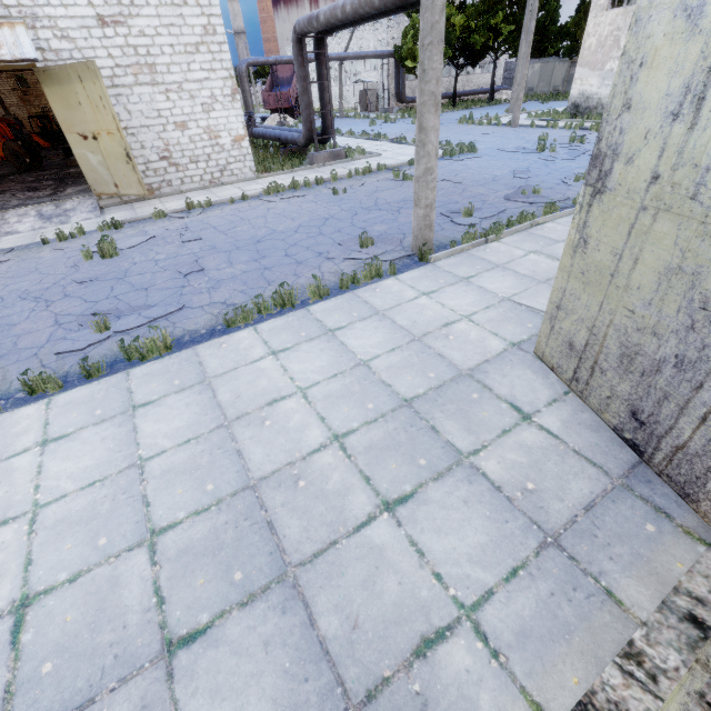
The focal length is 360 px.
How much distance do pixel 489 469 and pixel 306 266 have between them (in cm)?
596

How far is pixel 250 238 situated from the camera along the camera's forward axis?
9797 mm

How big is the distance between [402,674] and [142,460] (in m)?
3.32

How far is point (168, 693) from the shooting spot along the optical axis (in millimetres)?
2443

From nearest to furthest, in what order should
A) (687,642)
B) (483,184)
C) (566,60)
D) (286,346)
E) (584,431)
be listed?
(687,642)
(584,431)
(286,346)
(483,184)
(566,60)

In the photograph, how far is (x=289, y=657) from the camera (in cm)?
255

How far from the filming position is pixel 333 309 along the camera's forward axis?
6410mm

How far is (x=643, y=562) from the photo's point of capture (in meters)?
2.87

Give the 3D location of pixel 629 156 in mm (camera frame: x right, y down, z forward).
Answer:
(2346, -1708, 3045)

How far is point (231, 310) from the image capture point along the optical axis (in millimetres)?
6648

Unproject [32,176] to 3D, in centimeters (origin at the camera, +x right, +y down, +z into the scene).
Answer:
(-1702, -946, 1875)

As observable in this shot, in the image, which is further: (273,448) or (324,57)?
(324,57)

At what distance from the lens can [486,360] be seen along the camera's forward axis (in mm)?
4992

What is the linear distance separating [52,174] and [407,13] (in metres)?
33.0

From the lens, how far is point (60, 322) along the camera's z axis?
22.1ft

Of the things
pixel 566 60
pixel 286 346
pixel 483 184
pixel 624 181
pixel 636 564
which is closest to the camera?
pixel 636 564

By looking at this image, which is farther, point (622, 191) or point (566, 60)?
point (566, 60)

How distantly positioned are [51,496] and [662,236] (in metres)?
6.27

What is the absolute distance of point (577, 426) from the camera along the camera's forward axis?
3986mm

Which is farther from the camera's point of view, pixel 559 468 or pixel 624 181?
pixel 559 468

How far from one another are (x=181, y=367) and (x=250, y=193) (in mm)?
10254

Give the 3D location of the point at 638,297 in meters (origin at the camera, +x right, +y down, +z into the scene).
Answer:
(2.54, -0.52, 3.20)

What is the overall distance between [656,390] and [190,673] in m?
4.38
